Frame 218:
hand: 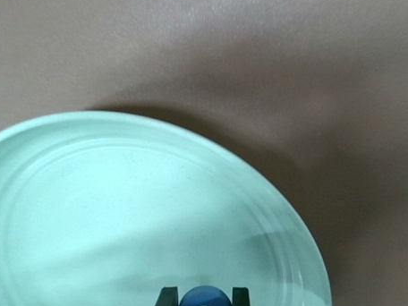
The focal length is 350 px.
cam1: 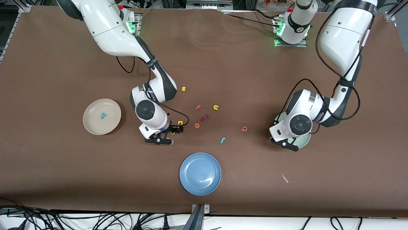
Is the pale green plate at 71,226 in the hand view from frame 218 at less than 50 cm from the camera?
Yes
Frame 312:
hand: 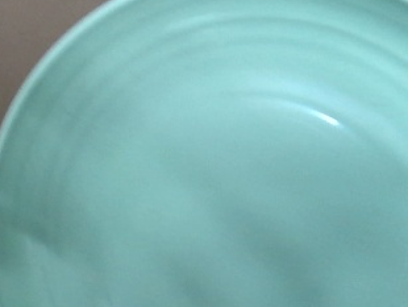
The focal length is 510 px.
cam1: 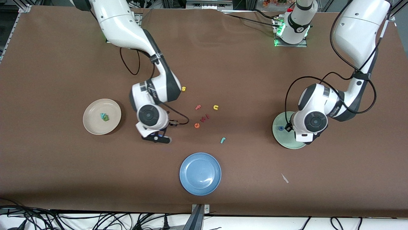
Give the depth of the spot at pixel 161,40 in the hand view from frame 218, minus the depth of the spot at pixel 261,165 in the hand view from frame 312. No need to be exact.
-3 cm
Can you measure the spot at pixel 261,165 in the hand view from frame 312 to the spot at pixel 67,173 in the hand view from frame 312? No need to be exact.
About 7 cm
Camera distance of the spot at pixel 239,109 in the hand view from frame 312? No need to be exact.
About 18 cm
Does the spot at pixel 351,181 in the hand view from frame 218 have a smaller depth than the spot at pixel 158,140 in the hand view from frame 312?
Yes
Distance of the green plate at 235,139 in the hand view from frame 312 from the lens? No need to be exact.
About 18 cm
